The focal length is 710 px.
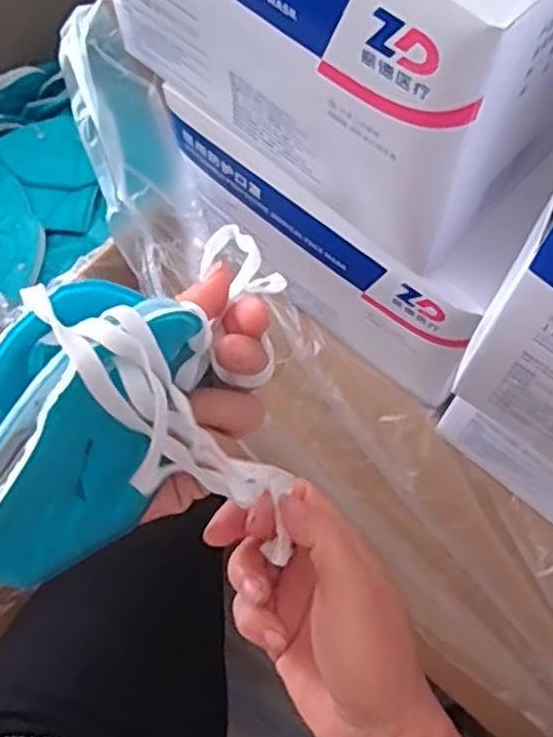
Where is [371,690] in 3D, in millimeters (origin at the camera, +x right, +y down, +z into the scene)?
(38, 128, 295)

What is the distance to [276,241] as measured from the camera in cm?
54.4

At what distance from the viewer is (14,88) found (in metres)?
0.878

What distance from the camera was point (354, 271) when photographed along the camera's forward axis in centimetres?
45.8

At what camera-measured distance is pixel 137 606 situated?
51.1 centimetres

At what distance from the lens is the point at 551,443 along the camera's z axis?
0.338m

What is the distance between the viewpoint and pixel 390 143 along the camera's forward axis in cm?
32.7

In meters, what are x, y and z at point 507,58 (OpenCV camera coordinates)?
(0.088, -0.119, 0.262)

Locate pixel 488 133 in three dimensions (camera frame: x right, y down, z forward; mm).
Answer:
(94, -105, 309)

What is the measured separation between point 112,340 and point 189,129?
31.8 centimetres

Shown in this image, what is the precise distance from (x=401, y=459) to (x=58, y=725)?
29.1 centimetres

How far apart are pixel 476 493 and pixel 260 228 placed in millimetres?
257

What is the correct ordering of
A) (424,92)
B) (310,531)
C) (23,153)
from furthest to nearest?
(23,153)
(310,531)
(424,92)

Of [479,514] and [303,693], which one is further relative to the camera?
[479,514]

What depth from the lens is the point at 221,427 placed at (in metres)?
0.300

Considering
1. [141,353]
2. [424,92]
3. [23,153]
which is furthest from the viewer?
[23,153]

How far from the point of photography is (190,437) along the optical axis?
25.3 cm

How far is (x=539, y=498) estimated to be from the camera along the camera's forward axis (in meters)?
0.507

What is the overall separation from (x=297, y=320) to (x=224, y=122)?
0.187m

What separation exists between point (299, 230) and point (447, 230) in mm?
118

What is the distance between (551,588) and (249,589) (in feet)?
0.912

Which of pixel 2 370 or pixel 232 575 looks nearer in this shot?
pixel 2 370

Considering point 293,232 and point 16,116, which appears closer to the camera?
point 293,232
